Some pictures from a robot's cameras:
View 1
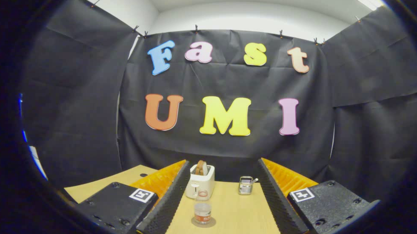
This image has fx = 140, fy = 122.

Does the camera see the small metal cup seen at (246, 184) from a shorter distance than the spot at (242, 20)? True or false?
True
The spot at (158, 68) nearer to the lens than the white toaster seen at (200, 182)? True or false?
False
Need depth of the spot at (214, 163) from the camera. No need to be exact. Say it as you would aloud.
Ninety-one centimetres
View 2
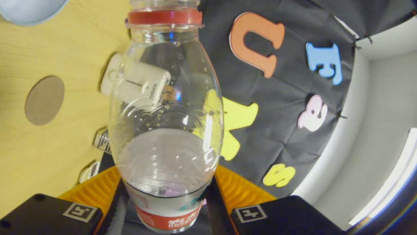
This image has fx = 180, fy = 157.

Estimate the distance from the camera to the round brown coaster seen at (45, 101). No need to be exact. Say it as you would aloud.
Twenty-five centimetres
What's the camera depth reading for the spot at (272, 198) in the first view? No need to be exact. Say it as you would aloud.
Nine centimetres
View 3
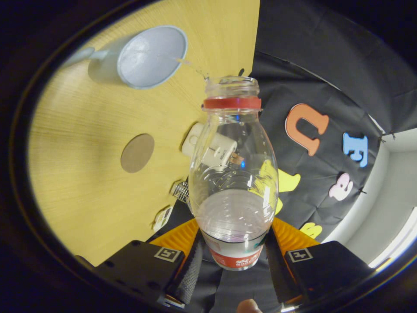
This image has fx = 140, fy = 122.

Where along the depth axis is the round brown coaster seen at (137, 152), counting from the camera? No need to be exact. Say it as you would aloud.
Thirty-four centimetres
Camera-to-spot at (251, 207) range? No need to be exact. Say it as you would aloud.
Eight centimetres
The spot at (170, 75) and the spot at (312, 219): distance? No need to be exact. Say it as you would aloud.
One hundred twenty-eight centimetres
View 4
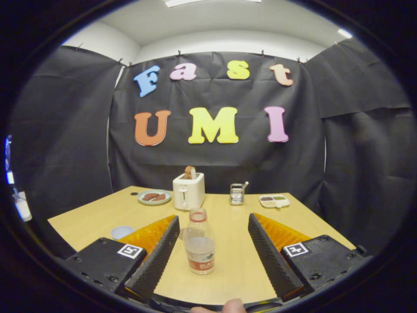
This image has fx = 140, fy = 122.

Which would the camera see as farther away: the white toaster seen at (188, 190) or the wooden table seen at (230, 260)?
The white toaster
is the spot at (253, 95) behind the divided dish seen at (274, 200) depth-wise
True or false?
True
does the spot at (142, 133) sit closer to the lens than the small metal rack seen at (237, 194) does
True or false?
False
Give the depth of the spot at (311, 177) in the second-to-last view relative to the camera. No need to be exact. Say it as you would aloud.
Seventy-seven centimetres
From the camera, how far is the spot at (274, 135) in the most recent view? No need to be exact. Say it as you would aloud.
Ninety centimetres
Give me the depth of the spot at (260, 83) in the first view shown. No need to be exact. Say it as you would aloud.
Ninety-eight centimetres
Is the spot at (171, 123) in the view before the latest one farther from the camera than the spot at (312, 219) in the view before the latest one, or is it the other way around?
The spot at (312, 219) in the view before the latest one
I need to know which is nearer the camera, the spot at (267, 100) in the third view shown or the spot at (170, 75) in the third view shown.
The spot at (170, 75) in the third view shown
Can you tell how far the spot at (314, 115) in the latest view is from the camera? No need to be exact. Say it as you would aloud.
Eighty-four centimetres
